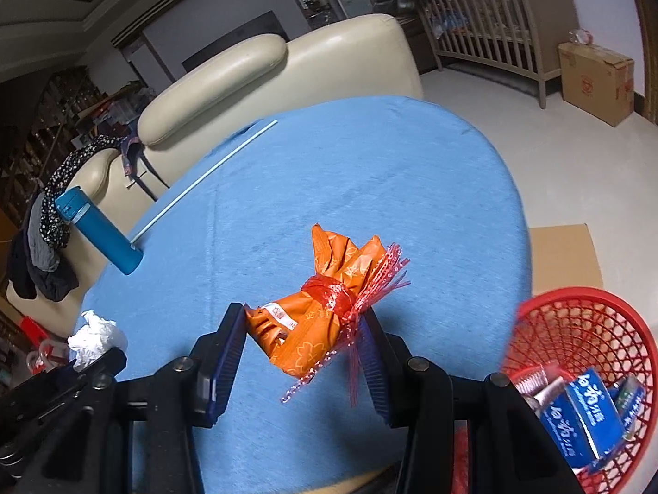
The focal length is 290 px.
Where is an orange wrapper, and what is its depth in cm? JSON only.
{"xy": [295, 328], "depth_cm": 11.5}
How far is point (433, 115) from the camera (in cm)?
40.7
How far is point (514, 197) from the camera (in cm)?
22.9
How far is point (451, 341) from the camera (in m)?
0.179
